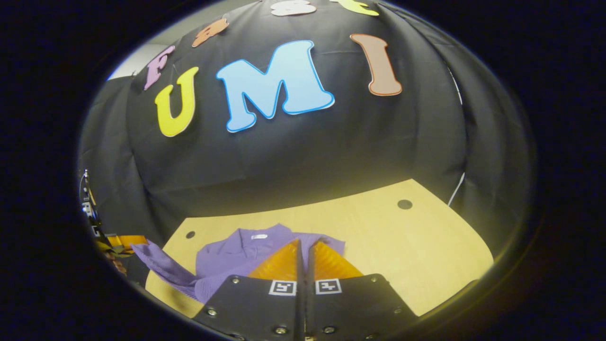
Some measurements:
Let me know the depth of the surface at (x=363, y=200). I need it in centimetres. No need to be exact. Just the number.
51
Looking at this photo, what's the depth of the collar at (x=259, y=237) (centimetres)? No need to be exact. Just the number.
43
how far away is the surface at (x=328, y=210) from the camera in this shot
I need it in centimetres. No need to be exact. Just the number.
50
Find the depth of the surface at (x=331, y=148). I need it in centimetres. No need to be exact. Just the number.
47
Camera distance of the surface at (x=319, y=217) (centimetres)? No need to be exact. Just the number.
48
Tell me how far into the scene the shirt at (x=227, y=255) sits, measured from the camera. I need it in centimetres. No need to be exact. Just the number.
36
